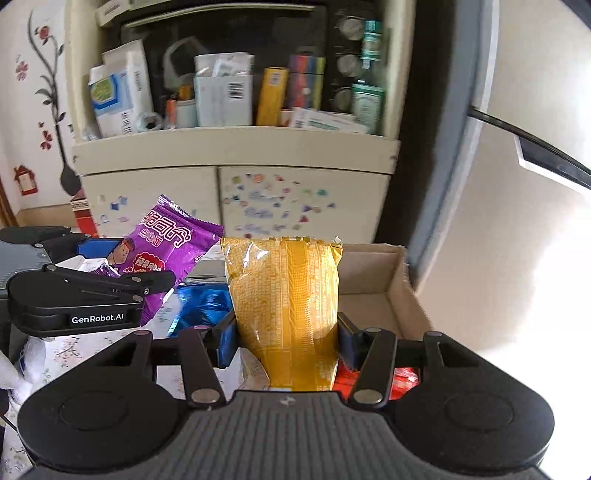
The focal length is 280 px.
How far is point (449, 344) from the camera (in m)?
0.074
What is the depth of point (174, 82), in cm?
37.3
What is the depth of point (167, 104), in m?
0.352
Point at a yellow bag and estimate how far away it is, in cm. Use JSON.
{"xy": [284, 295], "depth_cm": 11.9}
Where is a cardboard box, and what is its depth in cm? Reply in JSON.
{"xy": [384, 295], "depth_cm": 36.7}
